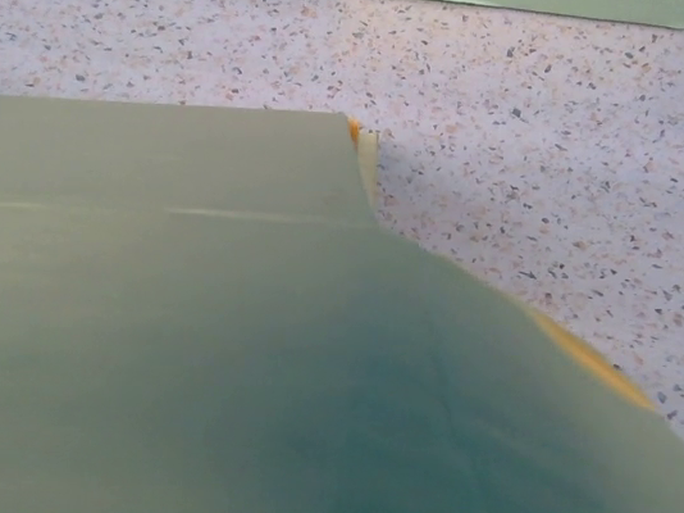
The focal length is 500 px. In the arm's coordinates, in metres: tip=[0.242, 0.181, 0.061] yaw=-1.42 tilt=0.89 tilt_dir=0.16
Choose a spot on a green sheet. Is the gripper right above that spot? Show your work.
Green sheet: at (651, 0)
Going straight down, the gripper lands at: (296, 490)
Offset right in the image ≈ 0.144 m
Offset up in the image ≈ 0.178 m
Image right, in the arm's axes = (cos(yaw), sin(yaw)) = (cos(-1.42), sin(-1.42)) = (0.150, -0.989)
Image up, in the arm's axes = (-sin(yaw), cos(yaw)) = (0.989, 0.150)
Move = offset right × image right + offset up × image up = 0.144 × (0.150, -0.989) + 0.178 × (0.989, 0.150) = (0.198, -0.116) m
Target = tip + move = (0.242, 0.181) + (0.198, -0.116) = (0.440, 0.065) m
Length of the move = √(0.198² + (-0.116)²) = 0.229 m
Lined up (within 0.02 m)? 0.229 ≥ 0.02, so no
